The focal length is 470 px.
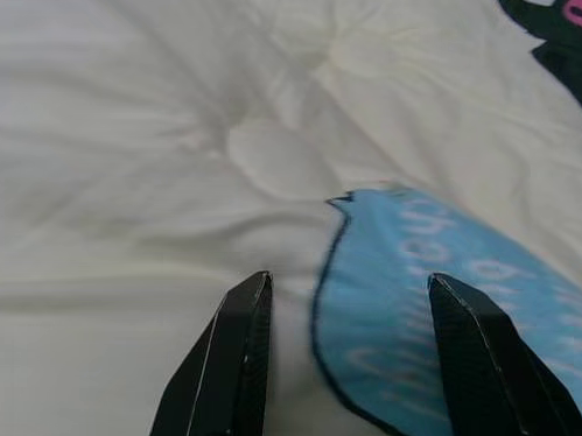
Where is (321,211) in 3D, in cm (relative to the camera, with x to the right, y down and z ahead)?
(0.8, -0.2, 13.2)

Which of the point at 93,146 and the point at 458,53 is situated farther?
the point at 458,53

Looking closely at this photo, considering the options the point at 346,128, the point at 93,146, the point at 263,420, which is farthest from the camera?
the point at 346,128

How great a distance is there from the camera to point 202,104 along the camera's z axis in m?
0.161

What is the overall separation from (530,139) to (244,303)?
185mm

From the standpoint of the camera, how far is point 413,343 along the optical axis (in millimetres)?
109

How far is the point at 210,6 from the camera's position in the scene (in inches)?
8.87

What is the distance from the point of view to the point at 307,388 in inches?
4.00

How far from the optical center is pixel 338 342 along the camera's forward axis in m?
0.107

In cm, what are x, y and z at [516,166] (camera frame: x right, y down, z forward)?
(10.1, -2.3, 20.9)

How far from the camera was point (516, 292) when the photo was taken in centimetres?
12.5

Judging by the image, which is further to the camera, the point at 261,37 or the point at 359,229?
the point at 261,37

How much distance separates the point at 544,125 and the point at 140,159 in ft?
0.631

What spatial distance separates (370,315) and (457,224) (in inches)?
1.66

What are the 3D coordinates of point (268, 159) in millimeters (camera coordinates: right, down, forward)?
(-7, -19, 152)

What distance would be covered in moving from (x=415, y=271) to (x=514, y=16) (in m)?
0.216

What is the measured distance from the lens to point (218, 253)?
0.121 metres

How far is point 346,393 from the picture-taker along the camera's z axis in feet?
0.331

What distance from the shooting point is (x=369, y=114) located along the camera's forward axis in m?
0.206

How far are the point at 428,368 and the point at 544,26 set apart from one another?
0.248 metres

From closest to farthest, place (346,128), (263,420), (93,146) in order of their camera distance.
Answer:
(263,420)
(93,146)
(346,128)
